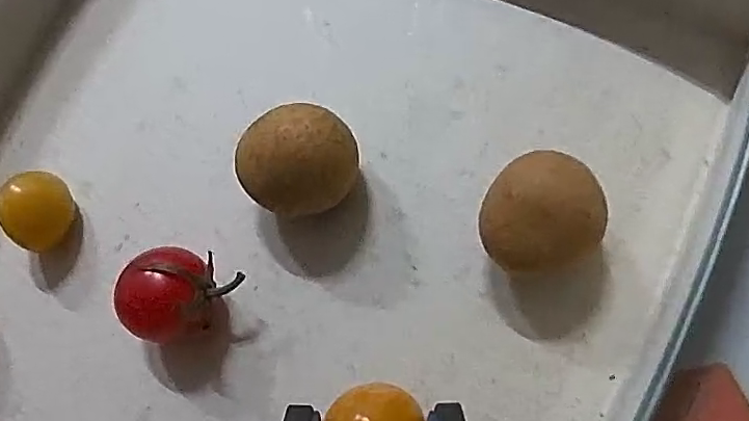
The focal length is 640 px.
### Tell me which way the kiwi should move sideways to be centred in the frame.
left

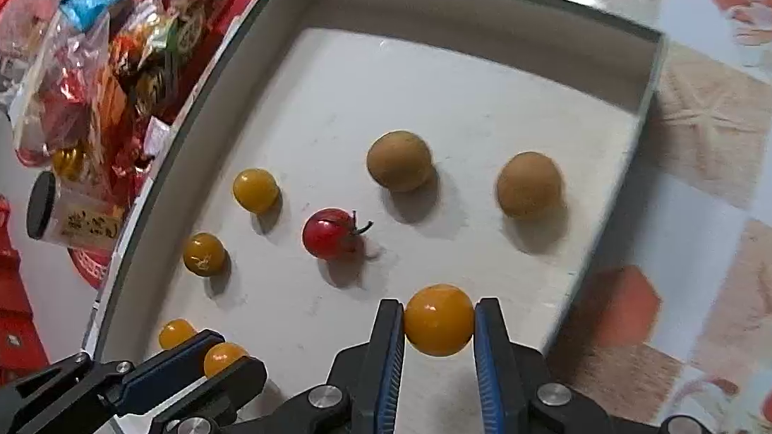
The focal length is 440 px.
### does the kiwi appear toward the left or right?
right

